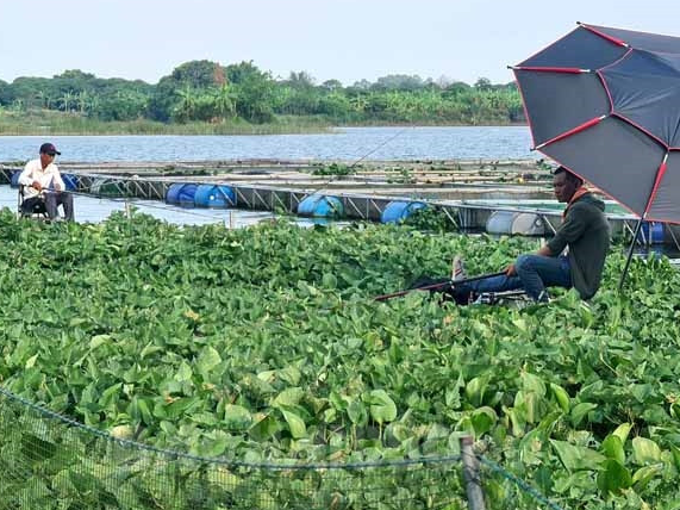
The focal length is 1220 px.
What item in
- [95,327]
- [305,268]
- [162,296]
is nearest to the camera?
[95,327]

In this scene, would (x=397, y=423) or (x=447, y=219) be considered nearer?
(x=397, y=423)

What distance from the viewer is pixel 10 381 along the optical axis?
623 centimetres

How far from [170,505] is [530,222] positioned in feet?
78.6

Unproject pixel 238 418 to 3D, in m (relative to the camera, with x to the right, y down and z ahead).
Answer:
(-0.46, 0.74, 5.54)

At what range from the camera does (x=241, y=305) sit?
8.89 m

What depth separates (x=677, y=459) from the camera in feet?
16.7

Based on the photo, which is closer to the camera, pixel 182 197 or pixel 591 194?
pixel 591 194

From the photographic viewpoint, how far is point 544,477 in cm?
473

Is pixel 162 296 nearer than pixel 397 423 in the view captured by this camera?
No

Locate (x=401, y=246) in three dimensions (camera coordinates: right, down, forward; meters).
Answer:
(0.64, -0.09, 12.69)

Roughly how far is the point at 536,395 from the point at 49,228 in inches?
381

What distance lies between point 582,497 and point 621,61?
5.87m

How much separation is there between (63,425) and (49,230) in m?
9.38

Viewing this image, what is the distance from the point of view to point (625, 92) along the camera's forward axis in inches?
380

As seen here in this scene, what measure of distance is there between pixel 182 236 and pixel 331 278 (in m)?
3.70

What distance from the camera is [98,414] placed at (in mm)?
5905

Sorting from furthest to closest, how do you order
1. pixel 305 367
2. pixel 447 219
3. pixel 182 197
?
pixel 182 197 → pixel 447 219 → pixel 305 367

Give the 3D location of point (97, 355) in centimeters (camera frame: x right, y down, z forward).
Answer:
(-137, 57, 688)

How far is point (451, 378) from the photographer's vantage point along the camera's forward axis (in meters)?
6.25

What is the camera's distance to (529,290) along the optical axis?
9.74m

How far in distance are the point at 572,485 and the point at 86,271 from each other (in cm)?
710

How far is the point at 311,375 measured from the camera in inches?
251
